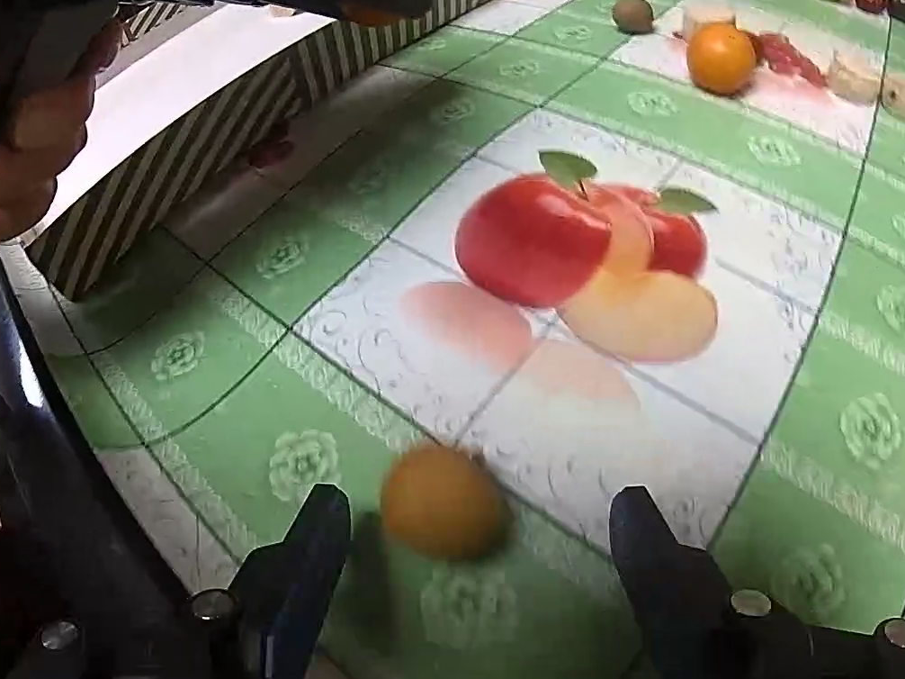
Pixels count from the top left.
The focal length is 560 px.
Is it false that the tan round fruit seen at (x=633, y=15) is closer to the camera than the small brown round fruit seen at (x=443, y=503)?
Yes
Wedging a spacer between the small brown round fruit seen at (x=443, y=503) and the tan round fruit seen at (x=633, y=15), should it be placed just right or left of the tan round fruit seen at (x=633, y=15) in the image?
Left
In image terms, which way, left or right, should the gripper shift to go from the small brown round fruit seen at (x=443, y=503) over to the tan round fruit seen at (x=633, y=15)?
Right
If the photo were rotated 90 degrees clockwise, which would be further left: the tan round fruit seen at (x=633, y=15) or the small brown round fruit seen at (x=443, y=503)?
The small brown round fruit
